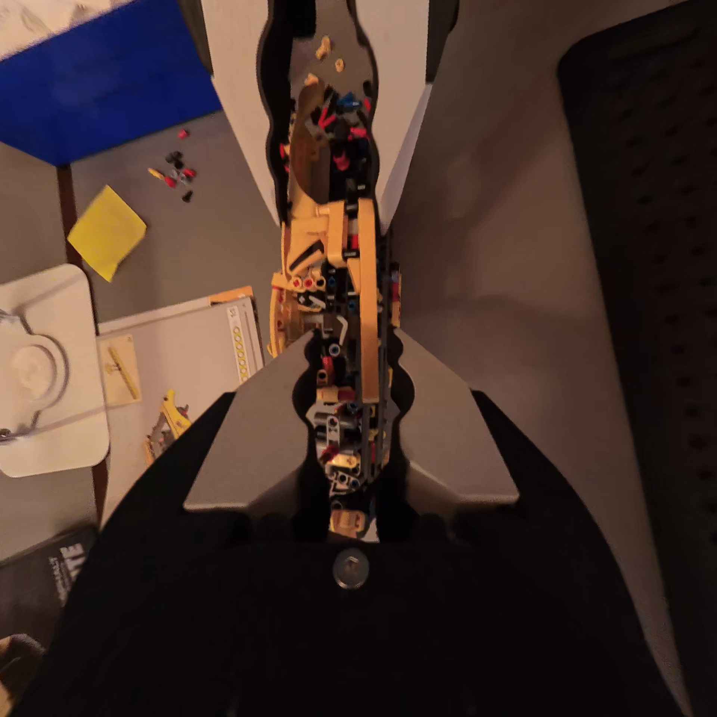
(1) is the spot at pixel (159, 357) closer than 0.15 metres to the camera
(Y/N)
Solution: N.
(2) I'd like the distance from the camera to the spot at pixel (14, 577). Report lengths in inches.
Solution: 10.3 inches.
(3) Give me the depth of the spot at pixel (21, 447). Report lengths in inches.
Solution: 13.7 inches.
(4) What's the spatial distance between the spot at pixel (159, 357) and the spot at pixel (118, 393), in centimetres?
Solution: 6.4 centimetres.
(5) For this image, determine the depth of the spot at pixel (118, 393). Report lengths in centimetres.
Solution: 32.5 centimetres.
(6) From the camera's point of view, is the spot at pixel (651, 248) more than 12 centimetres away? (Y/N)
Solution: Y.
